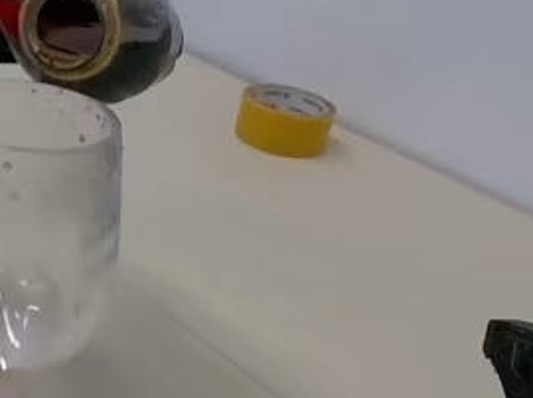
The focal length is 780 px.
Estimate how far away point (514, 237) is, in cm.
63.4
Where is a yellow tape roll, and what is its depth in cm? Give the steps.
Position in the image: (287, 123)
Endpoints: (241, 111), (330, 131)
Size in pixels = √((330 - 241)² + (131 - 111)²) = 91 px
True size ≈ 8.1 cm
Distance from the camera = focal length × true size / size in pixels = 780 × 8.1 / 91 = 69.4 cm
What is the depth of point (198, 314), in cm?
45.9
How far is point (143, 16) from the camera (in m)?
0.277
